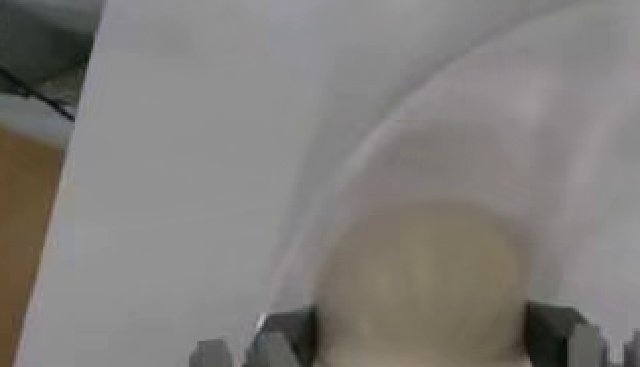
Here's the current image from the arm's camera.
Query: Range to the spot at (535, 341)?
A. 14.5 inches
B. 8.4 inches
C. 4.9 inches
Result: B
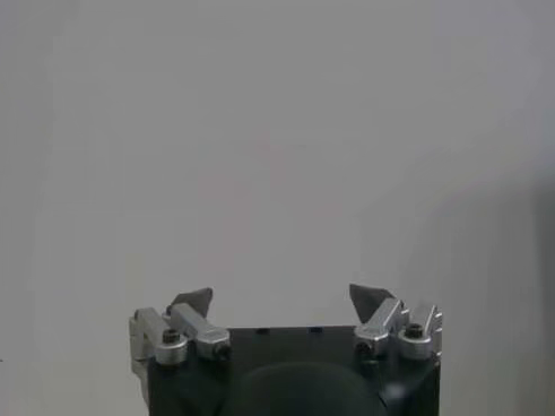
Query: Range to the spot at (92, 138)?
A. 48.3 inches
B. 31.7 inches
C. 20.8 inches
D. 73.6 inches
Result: C
